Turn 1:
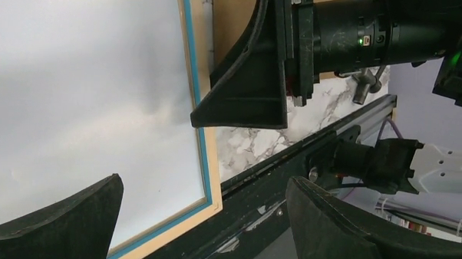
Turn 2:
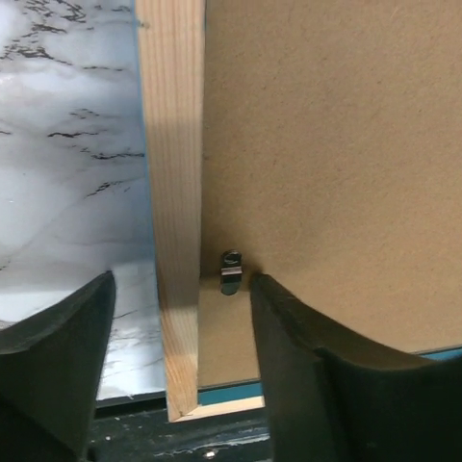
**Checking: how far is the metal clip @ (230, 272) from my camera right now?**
15.1 cm

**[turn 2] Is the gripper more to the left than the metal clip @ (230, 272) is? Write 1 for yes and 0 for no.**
1

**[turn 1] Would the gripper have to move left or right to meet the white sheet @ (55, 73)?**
left

